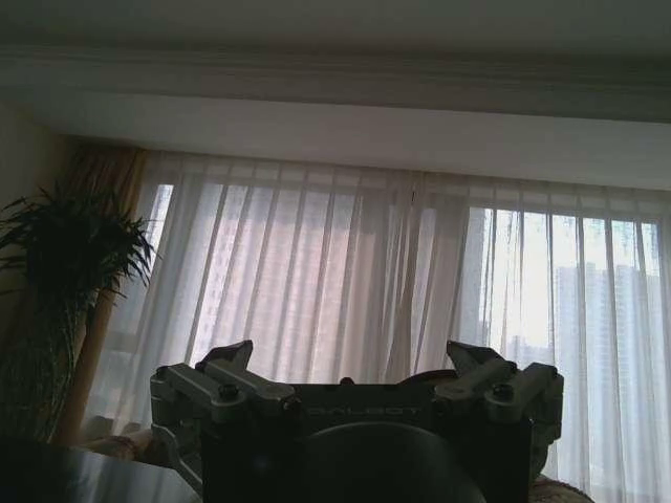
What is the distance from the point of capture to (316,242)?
9.215 ft

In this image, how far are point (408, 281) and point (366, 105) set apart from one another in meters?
1.163

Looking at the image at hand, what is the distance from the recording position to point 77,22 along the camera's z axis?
2.095m

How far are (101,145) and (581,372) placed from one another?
140.77 inches

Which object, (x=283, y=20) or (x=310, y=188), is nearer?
(x=283, y=20)

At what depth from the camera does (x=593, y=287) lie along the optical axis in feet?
8.343

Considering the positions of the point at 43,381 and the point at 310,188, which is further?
the point at 310,188

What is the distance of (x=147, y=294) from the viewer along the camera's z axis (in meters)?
2.851

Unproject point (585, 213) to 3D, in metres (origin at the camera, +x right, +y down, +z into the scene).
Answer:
(1.685, -0.276, 2.687)

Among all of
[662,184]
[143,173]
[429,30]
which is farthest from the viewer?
[143,173]

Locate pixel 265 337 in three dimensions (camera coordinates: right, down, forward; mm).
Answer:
(-420, 540, 2665)

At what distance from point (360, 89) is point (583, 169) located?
137.4 centimetres

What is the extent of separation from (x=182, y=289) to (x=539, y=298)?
92.40 inches

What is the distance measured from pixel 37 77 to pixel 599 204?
11.540ft

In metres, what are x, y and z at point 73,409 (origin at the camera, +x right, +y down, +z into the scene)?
(-1.643, 0.990, 2.605)

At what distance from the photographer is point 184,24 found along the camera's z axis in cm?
200.3

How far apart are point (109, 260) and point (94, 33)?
1.209m

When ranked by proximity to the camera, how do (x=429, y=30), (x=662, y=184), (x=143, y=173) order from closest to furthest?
1. (x=429, y=30)
2. (x=662, y=184)
3. (x=143, y=173)

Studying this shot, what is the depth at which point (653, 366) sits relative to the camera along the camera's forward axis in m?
2.394

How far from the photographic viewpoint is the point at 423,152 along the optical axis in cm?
241.8

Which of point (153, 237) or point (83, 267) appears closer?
point (83, 267)

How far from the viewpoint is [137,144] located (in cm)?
288.5

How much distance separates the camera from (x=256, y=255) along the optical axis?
111.30 inches
